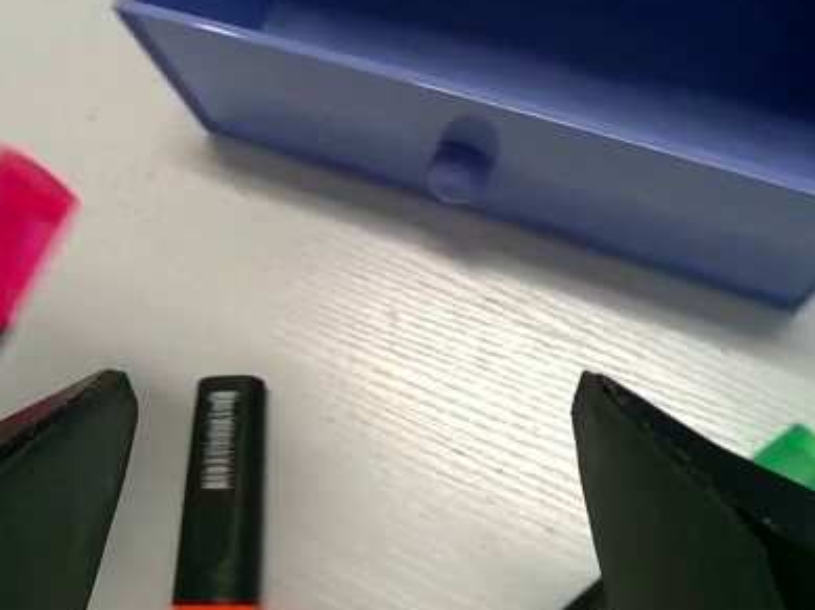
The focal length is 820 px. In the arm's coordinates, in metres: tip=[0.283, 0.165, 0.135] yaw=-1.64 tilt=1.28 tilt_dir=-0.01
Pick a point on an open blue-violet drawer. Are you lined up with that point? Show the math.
Open blue-violet drawer: pixel (491, 164)
Where the gripper would land, going straight down: (437, 497)
Offset right in the image ≈ 0.024 m
Offset up in the image ≈ 0.093 m
Image right, in the arm's axes = (cos(yaw), sin(yaw)) = (cos(-1.64), sin(-1.64)) = (-0.069, -0.998)
Image up, in the arm's axes = (-sin(yaw), cos(yaw)) = (0.998, -0.069)
Move = offset right × image right + offset up × image up = 0.024 × (-0.069, -0.998) + 0.093 × (0.998, -0.069) = (0.091, -0.030) m
Target = tip + move = (0.283, 0.165) + (0.091, -0.030) = (0.374, 0.135) m
Distance to move = √(0.091² + (-0.030)²) = 0.096 m
Lined up (within 0.02 m)? 0.096 ≥ 0.02, so no
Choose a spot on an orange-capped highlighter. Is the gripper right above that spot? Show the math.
Orange-capped highlighter: pixel (216, 548)
Where the gripper would land, going straight down: (437, 497)
Offset right in the image ≈ -0.066 m
Offset up in the image ≈ -0.017 m
Image right, in the arm's axes = (cos(yaw), sin(yaw)) = (cos(-1.64), sin(-1.64)) = (-0.069, -0.998)
Image up, in the arm's axes = (-sin(yaw), cos(yaw)) = (0.998, -0.069)
Move = offset right × image right + offset up × image up = -0.066 × (-0.069, -0.998) + (-0.017) × (0.998, -0.069) = (-0.012, 0.067) m
Target = tip + move = (0.283, 0.165) + (-0.012, 0.067) = (0.271, 0.232) m
Distance to move = √((-0.012)² + 0.067²) = 0.068 m
Lined up (within 0.02 m)? 0.068 ≥ 0.02, so no
